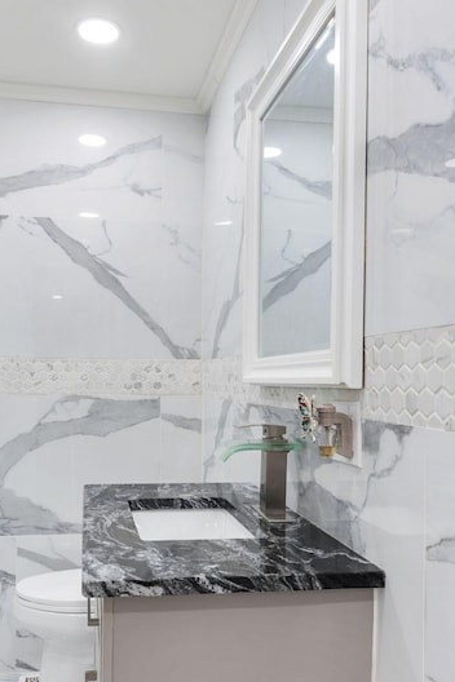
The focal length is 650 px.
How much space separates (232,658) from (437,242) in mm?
753

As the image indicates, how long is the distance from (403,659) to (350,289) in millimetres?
640

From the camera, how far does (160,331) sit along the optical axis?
8.94 ft

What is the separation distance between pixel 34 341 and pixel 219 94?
1207mm

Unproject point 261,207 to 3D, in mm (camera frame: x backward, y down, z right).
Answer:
(-1866, -372, 91)

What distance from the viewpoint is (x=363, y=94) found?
125 centimetres

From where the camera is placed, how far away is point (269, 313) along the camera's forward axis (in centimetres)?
178

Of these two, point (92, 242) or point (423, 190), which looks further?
point (92, 242)

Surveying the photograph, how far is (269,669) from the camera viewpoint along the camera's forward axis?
109cm

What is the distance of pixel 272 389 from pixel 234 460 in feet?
1.40

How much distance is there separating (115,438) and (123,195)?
1.02 metres

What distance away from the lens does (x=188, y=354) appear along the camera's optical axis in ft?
9.02

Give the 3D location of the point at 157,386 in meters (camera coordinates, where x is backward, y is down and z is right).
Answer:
(-2.70, 0.20, -0.30)

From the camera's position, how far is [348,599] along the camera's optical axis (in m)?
1.14

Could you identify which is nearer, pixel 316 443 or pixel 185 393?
pixel 316 443

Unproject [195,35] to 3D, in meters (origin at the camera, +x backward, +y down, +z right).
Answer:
(-2.32, -1.05, -0.12)

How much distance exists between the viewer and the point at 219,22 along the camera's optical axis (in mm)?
2242

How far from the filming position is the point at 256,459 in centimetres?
197

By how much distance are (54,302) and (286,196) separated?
1.28 meters

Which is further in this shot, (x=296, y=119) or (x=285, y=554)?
(x=296, y=119)

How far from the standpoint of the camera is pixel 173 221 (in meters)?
2.78

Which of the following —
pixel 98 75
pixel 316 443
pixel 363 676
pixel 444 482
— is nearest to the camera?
pixel 444 482

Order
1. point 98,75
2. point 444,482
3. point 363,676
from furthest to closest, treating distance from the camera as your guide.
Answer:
point 98,75 → point 363,676 → point 444,482
